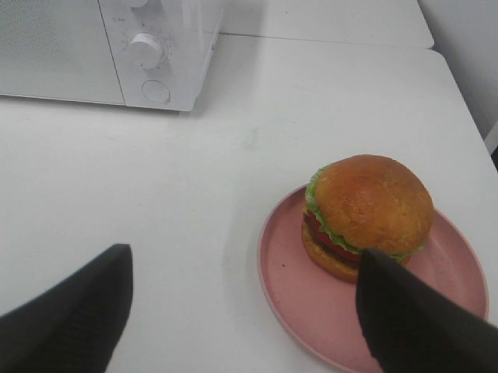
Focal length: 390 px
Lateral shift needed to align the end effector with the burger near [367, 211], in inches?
Right 4.0 inches

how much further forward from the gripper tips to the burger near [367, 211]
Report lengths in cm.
Around 18.4 centimetres

